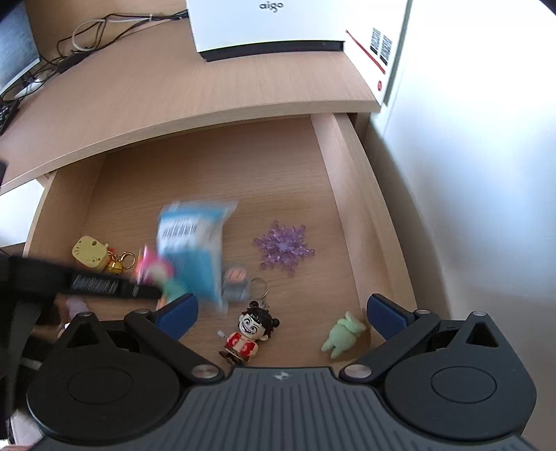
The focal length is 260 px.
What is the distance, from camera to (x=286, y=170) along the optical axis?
33.6cm

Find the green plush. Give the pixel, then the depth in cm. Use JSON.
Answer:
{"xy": [342, 335], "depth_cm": 23.2}

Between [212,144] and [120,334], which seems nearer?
[120,334]

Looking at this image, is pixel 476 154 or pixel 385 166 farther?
pixel 385 166

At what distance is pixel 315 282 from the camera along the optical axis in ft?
0.89

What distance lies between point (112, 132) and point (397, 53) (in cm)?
29.4

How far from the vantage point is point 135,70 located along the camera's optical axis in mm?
306

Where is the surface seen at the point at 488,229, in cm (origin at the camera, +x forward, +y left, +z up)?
(12.0, -12.8, 0.6)

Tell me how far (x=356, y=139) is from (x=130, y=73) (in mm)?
355

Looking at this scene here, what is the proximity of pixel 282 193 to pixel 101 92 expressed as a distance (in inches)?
12.81

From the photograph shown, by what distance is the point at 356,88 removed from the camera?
0.23 meters

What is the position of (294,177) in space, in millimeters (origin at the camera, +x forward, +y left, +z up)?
(331, -22, 79)

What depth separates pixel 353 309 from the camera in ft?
0.85

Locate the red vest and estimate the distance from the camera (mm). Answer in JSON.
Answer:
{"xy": [245, 349], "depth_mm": 226}

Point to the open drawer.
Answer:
[351,194]

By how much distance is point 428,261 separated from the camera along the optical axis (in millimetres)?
198

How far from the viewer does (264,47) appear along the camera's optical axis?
26.7 centimetres

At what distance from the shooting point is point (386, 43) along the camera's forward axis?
174 mm

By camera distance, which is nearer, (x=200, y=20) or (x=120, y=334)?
(x=120, y=334)

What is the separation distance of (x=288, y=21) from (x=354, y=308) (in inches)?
13.50
